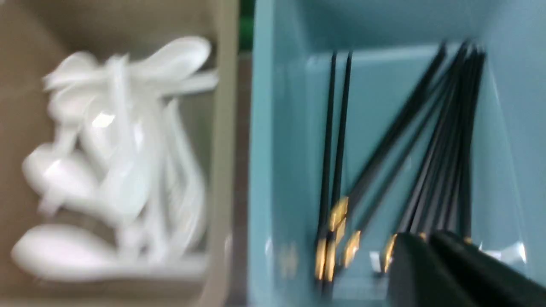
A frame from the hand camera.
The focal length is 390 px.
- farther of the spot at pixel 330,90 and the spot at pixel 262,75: The spot at pixel 330,90
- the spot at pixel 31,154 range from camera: 336 millimeters
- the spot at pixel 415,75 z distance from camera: 336 millimeters
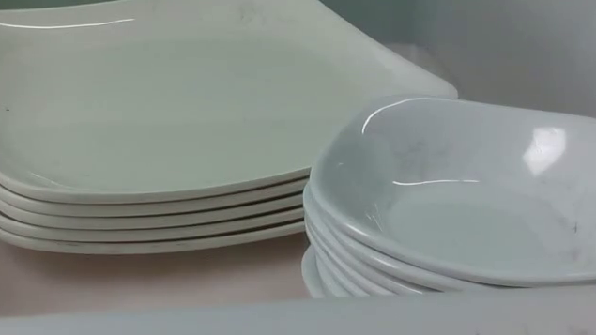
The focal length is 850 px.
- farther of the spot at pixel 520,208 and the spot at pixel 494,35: The spot at pixel 494,35
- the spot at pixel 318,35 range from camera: 525 millimeters
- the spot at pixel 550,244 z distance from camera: 333 millimeters
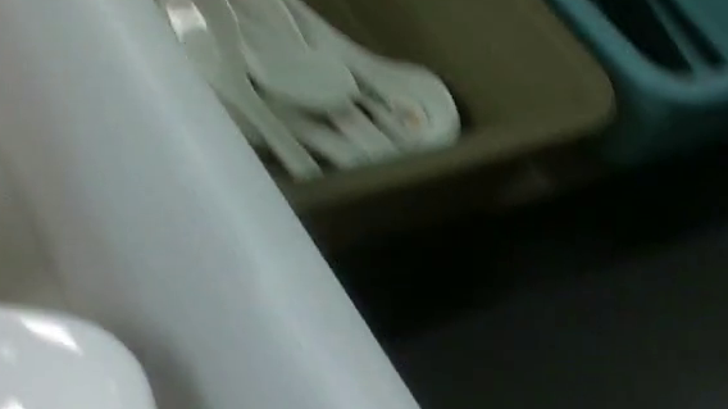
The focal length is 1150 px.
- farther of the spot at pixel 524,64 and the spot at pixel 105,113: The spot at pixel 524,64
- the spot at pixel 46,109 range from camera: 472 millimeters
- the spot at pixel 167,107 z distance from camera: 382 millimeters
